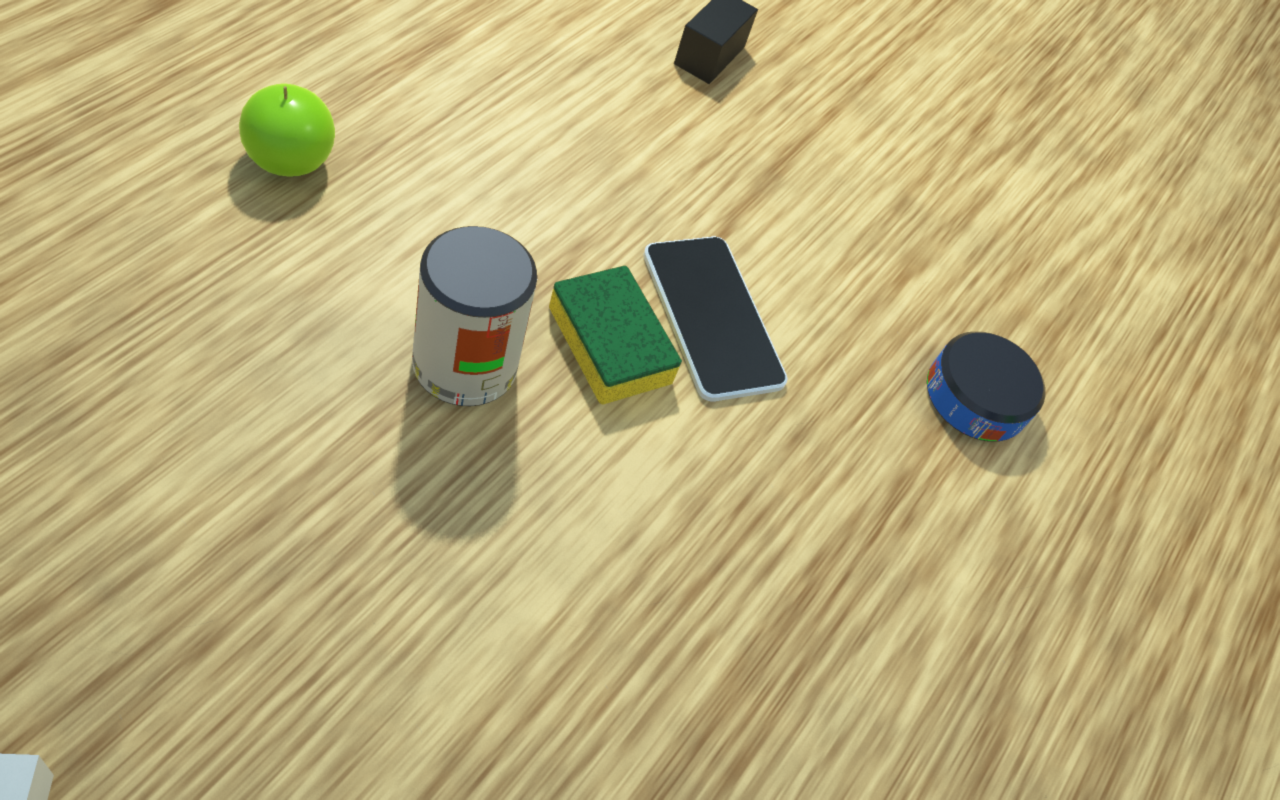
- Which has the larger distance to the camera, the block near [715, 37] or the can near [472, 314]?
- the block
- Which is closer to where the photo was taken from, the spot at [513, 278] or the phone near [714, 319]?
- the spot at [513, 278]
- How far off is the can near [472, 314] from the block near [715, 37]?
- around 43.7 centimeters
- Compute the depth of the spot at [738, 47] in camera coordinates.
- around 104.6 centimeters
